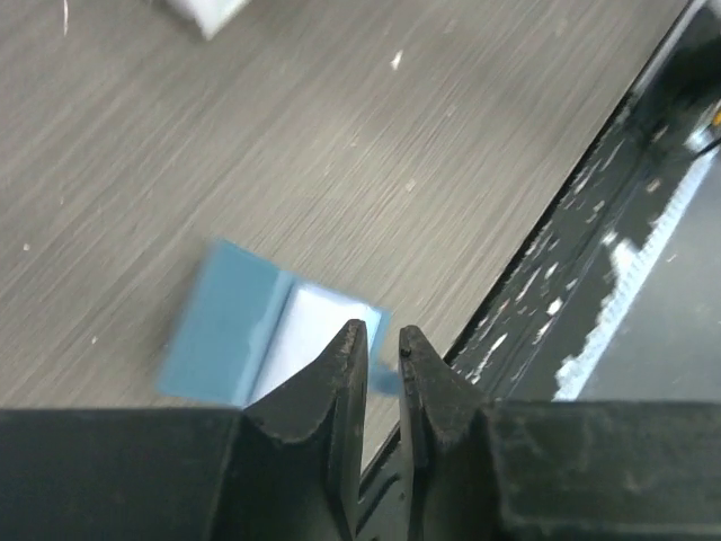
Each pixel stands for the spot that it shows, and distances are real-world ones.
The straight-line distance between the spot at (418, 265) and the spot at (344, 476) is 330 mm.
Checking the spot at (344, 476) against the spot at (418, 265), the farther from the camera turns out to be the spot at (418, 265).
The spot at (44, 225) sits 330 mm from the camera.
The distance from the camera to the spot at (558, 45) minus the distance to the spot at (10, 76) comes out to 138 mm.
The depth of the spot at (78, 253) is 335 mm.
The distance from the camera to the spot at (242, 88) comes out to 373 mm.
